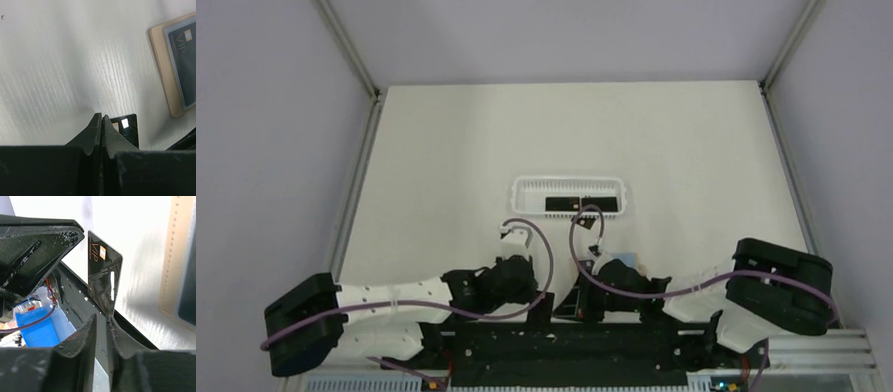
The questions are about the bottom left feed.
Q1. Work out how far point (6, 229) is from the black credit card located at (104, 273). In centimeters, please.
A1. Roughly 8.7 cm

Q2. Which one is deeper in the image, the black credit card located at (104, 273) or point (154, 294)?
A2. The black credit card located at (104, 273)

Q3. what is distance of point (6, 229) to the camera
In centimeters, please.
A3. Roughly 11.7 cm

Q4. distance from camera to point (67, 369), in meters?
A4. Roughly 0.045 m

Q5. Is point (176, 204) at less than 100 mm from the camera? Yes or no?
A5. Yes

